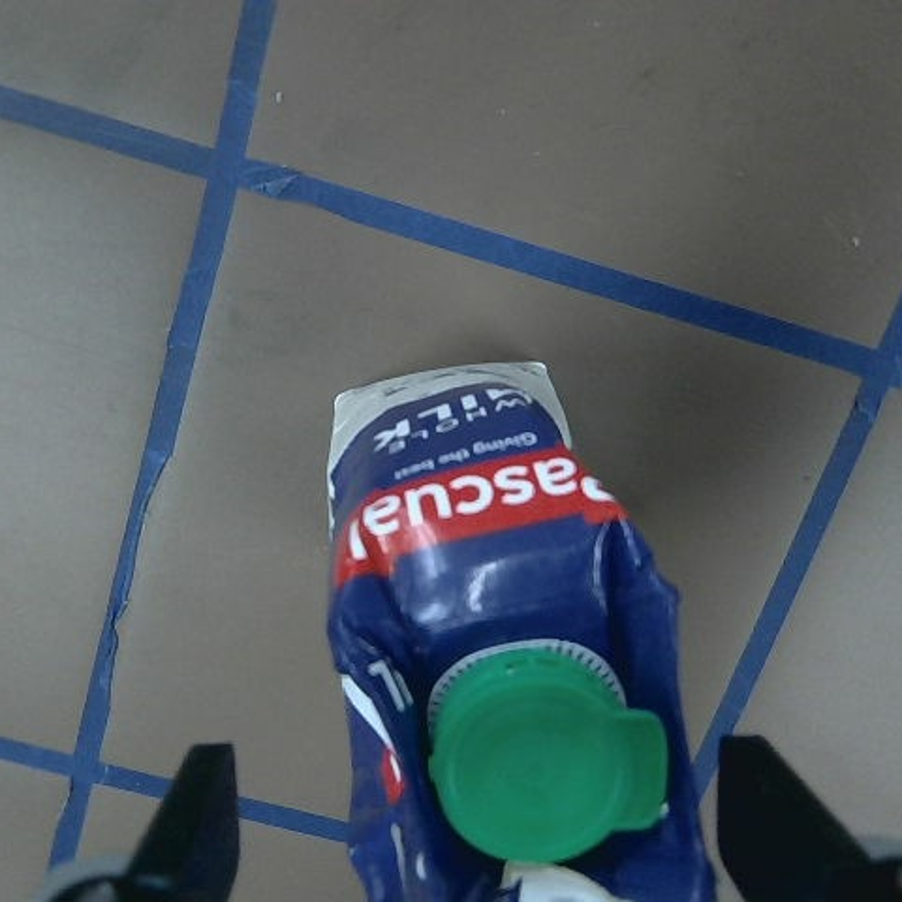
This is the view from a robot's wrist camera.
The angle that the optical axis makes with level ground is 74 deg.
